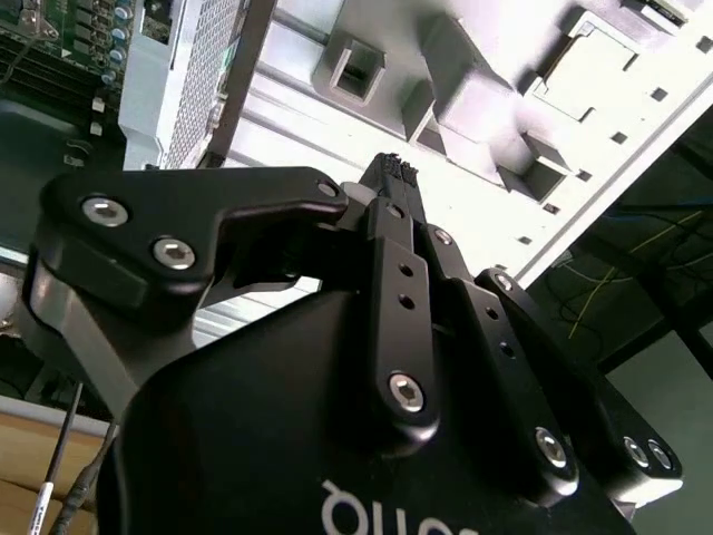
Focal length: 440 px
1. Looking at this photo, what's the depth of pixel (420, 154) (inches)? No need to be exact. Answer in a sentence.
From the viewpoint of this photo, pixel (420, 154) is 15 in away.
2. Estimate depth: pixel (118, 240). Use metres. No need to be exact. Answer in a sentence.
Pixel (118, 240) sits 0.07 m from the camera.
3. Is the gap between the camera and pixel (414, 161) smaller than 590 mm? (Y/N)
Y
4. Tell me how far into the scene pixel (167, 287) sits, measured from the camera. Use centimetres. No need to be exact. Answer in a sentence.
From where the picture was taken, pixel (167, 287) is about 7 cm away.
